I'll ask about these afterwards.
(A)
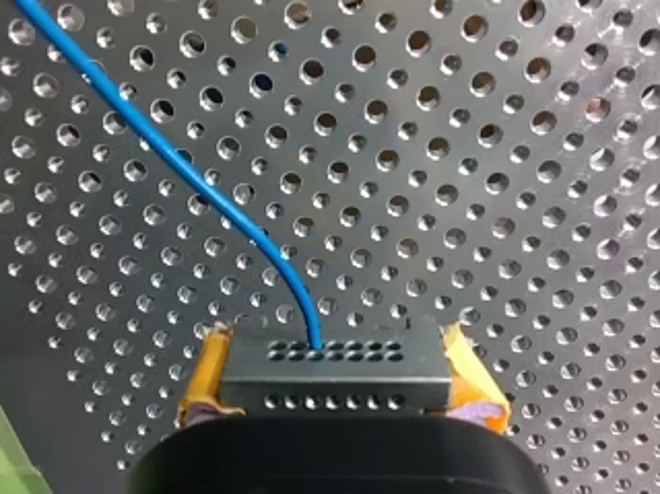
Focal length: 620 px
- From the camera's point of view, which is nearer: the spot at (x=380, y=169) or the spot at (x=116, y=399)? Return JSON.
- {"value": "spot at (x=380, y=169)"}
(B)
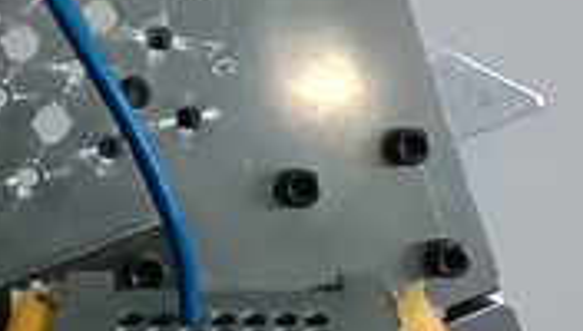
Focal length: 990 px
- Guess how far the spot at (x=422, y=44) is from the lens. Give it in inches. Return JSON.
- {"value_in": 9.8}
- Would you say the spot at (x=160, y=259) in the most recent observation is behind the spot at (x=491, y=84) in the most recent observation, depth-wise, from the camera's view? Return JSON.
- {"value": false}
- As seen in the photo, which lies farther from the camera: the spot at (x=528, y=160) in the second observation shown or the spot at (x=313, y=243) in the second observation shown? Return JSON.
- {"value": "spot at (x=528, y=160) in the second observation shown"}
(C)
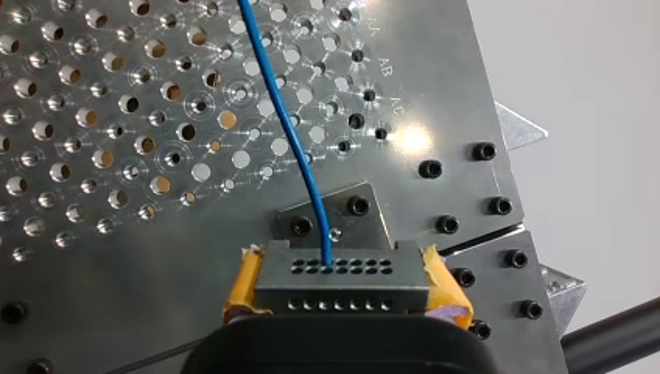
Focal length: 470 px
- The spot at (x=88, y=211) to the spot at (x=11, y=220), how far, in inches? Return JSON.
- {"value_in": 1.3}
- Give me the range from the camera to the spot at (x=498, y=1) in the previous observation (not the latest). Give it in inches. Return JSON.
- {"value_in": 11.0}
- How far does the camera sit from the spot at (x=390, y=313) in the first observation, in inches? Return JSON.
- {"value_in": 11.0}
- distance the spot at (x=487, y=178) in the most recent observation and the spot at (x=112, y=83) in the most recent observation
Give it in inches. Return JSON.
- {"value_in": 7.5}
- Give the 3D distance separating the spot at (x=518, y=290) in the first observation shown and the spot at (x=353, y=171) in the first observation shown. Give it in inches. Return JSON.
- {"value_in": 3.6}
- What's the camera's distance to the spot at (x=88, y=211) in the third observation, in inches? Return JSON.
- {"value_in": 8.7}
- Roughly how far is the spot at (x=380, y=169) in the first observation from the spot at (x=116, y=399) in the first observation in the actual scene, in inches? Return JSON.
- {"value_in": 6.9}
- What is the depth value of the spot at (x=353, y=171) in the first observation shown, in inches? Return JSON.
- {"value_in": 9.9}
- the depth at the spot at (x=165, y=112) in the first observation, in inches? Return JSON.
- {"value_in": 9.9}
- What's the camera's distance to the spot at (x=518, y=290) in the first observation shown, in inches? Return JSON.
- {"value_in": 10.8}
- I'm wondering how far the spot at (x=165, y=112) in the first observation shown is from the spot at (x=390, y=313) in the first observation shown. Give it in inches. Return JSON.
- {"value_in": 5.1}
